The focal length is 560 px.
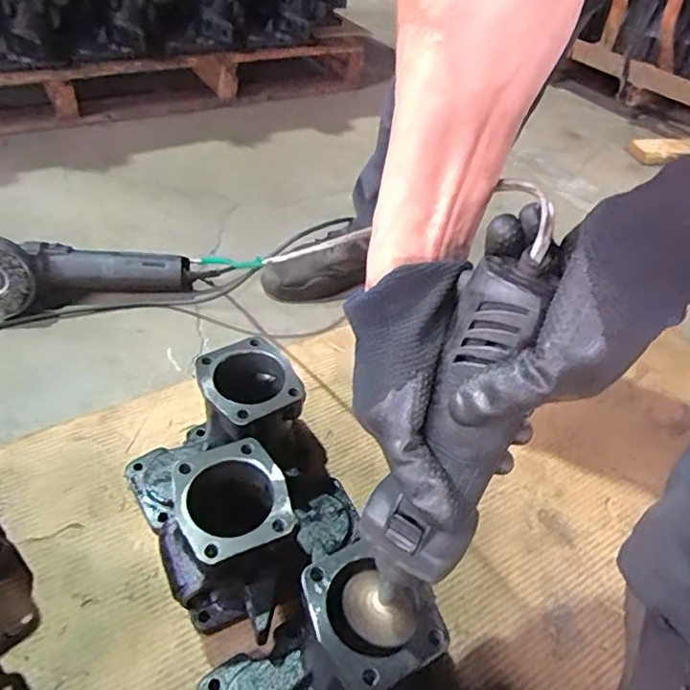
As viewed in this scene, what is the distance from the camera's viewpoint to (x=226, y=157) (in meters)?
1.147

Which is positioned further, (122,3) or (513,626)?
(122,3)

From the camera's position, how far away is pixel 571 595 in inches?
22.49

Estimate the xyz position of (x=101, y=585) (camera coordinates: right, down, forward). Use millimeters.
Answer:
(-231, 227, 534)

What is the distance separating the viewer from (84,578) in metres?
0.536

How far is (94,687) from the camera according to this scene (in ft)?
1.560

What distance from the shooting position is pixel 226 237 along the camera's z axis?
947 millimetres

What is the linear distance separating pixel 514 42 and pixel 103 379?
60.9 cm

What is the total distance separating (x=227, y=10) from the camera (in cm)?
115.7

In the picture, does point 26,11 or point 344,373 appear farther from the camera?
point 26,11

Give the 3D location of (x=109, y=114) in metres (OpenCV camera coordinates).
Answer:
(-0.483, -0.473, 1.157)

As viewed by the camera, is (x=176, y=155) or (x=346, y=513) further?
(x=176, y=155)

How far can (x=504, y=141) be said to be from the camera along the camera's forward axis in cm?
30.0

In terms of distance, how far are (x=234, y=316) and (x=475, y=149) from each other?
55.7 cm

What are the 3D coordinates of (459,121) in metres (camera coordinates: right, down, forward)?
(0.058, -0.114, 0.287)

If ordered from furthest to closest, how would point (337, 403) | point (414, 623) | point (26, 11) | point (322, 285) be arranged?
point (26, 11) > point (322, 285) > point (337, 403) > point (414, 623)

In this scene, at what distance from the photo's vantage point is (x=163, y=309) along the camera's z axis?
80.5 centimetres

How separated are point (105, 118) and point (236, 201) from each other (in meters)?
0.355

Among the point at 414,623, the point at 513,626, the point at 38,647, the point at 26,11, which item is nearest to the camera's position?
the point at 414,623

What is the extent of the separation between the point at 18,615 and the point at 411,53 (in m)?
0.556

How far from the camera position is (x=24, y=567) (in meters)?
0.537

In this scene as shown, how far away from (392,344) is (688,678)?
0.399 m

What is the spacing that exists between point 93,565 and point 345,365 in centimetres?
37.5
